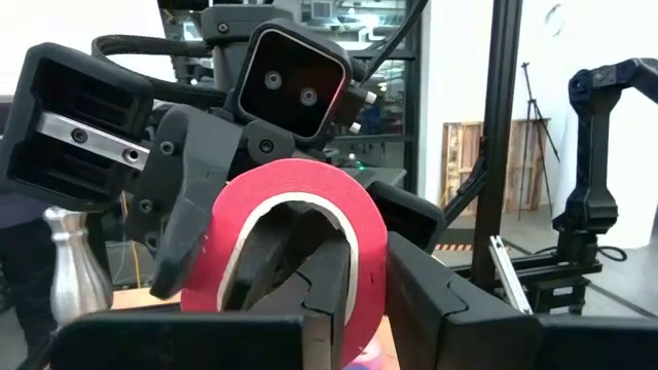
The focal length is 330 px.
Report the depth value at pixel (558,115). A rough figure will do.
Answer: around 3.2 m
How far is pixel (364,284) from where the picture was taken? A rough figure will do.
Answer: around 0.1 m
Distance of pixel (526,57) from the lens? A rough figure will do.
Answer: around 3.2 m
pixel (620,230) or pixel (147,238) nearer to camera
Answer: pixel (147,238)
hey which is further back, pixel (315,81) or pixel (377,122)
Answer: pixel (377,122)
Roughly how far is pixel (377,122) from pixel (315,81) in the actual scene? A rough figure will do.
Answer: around 3.6 m
